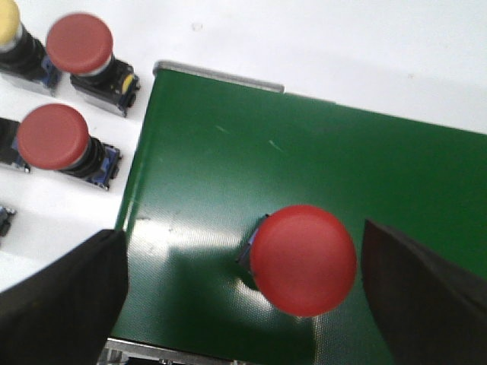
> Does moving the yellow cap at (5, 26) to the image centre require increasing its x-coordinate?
yes
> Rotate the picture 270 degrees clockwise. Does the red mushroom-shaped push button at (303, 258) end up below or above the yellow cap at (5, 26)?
above
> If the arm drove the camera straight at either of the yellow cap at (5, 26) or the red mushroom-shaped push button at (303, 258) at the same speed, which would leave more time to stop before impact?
the yellow cap
